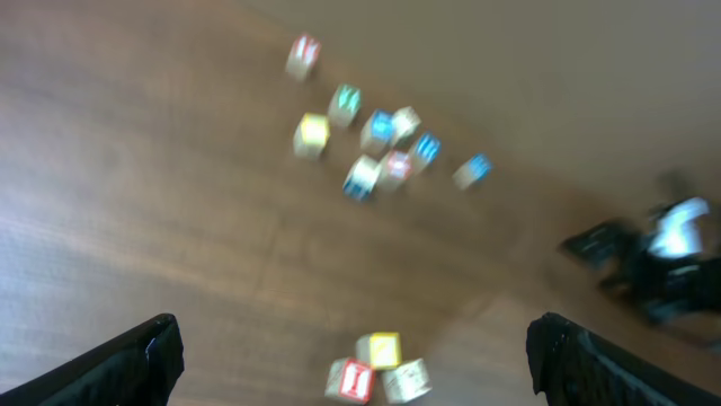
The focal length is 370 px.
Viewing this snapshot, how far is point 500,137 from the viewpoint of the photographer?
642 mm

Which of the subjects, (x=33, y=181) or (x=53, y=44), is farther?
(x=53, y=44)

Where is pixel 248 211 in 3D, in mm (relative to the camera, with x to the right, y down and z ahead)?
(-116, 8, 379)

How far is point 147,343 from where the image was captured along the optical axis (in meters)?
0.081

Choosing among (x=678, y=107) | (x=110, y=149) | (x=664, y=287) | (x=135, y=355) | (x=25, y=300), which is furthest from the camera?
(x=678, y=107)

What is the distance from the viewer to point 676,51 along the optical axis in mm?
468

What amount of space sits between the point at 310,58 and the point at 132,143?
0.246 metres

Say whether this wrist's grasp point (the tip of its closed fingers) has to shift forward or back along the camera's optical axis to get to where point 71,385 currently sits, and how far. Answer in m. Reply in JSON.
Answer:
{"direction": "back", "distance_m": 0.034}

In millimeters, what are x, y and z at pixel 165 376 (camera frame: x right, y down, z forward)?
(-47, 42, 88)

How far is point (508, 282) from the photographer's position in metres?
0.511

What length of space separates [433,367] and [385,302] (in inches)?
3.38

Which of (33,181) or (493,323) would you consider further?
(493,323)

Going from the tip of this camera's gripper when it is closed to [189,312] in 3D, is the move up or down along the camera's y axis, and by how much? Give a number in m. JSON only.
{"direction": "down", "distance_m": 0.060}

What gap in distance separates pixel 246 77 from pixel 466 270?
1.237ft

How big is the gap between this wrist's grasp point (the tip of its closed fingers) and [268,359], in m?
0.266

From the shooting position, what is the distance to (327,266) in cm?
39.3

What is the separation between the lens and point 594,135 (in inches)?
23.95

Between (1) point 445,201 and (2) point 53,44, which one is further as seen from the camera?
(1) point 445,201

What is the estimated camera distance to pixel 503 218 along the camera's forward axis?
57.0 centimetres

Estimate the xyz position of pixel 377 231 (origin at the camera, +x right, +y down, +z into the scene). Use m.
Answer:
(0.021, 0.034, 0.445)

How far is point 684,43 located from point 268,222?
558 mm

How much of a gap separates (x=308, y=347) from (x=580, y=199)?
61.8 cm

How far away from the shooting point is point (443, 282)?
1.500 feet

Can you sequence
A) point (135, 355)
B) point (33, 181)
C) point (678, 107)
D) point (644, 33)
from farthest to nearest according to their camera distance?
point (678, 107)
point (644, 33)
point (33, 181)
point (135, 355)

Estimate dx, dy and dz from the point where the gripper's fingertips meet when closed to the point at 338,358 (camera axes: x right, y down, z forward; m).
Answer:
(-0.021, 0.116, 0.260)

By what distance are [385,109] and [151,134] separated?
0.319 m

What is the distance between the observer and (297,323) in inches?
13.84
